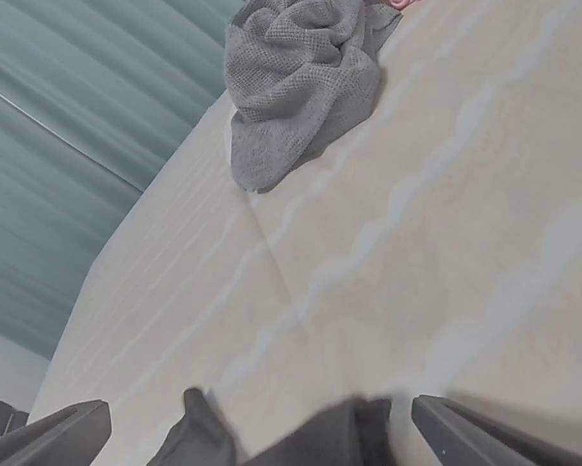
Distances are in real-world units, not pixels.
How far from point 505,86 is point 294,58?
16.2 cm

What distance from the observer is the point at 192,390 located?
7.37 inches

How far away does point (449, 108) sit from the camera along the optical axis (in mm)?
178

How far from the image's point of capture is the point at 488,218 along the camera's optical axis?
0.13m

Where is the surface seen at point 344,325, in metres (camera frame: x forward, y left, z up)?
(0.151, -0.025, -0.043)

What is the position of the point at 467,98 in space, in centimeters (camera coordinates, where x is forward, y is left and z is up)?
(17.1, -10.1, 7.5)

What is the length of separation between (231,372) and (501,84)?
22.5 centimetres

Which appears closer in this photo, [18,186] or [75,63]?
[75,63]

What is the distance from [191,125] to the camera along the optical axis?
1.35 meters

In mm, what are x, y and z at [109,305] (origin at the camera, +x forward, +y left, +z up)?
(547, 332, -134)

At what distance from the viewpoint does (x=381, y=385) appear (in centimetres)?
12.0

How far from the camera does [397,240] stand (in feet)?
0.51

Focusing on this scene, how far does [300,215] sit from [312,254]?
0.04 metres

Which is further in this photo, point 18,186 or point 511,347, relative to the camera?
point 18,186

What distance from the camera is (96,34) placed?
1067mm

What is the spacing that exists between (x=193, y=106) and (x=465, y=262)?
1395 millimetres

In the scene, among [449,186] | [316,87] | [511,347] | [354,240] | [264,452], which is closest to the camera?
[511,347]

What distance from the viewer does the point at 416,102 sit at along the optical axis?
0.674ft

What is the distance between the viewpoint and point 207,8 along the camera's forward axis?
1125mm

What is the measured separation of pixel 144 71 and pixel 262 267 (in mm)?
1313

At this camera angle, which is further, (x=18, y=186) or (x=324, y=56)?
(x=18, y=186)

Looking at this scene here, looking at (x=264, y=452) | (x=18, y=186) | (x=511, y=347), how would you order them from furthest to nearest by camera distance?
(x=18, y=186) → (x=264, y=452) → (x=511, y=347)

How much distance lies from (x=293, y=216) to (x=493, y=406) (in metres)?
0.18
